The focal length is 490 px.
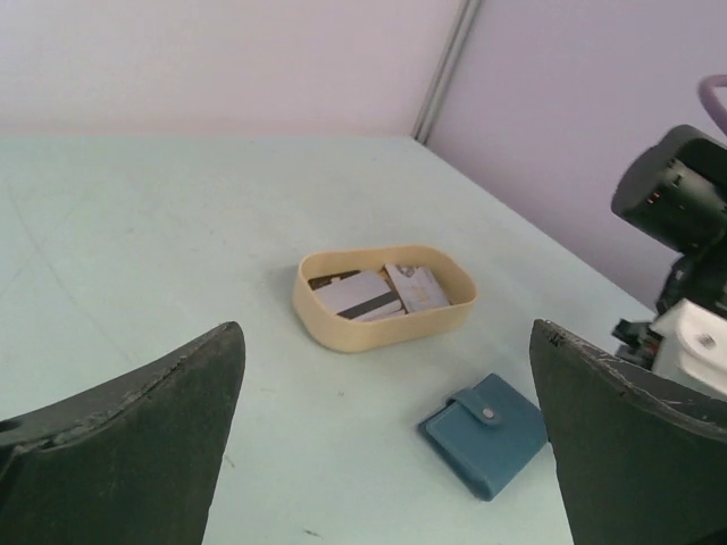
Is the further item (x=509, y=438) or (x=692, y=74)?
(x=692, y=74)

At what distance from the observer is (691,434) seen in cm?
6.7

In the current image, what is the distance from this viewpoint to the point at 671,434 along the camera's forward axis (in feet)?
0.235

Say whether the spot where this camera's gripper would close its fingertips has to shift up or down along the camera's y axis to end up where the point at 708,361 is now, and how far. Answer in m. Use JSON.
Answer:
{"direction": "down", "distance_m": 0.025}

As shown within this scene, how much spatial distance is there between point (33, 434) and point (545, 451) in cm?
42.0

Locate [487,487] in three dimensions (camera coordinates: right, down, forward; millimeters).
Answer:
(90, 156, 347)

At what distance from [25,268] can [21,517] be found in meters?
0.420

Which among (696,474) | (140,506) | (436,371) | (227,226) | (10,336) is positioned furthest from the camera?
(227,226)

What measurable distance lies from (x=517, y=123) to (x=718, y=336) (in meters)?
0.700

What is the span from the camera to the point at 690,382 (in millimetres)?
227

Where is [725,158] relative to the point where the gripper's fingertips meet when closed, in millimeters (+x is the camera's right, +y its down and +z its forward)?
(211, -87, 130)

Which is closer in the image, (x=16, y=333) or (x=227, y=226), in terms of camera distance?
(x=16, y=333)

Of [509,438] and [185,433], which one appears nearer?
[185,433]

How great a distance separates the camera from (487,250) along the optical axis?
26.72 inches

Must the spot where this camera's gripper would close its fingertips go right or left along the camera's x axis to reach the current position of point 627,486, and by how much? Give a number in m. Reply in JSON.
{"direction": "right", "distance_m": 0.041}

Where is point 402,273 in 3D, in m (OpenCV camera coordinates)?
(0.043, 0.001, 0.529)

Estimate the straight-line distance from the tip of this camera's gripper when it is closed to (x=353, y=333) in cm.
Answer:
26.8

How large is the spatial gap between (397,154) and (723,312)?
0.646 metres

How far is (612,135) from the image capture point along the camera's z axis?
74.9 cm

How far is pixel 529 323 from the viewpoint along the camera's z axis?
1.864 ft

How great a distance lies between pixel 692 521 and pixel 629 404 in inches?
0.84

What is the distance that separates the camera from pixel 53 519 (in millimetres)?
68

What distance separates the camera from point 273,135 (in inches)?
30.18

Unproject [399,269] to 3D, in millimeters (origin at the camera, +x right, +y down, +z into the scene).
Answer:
(40, -3, 533)

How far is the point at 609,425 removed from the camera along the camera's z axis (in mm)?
93

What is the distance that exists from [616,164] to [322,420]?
0.643 metres

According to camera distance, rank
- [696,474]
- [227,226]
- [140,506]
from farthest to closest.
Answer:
[227,226] > [140,506] > [696,474]
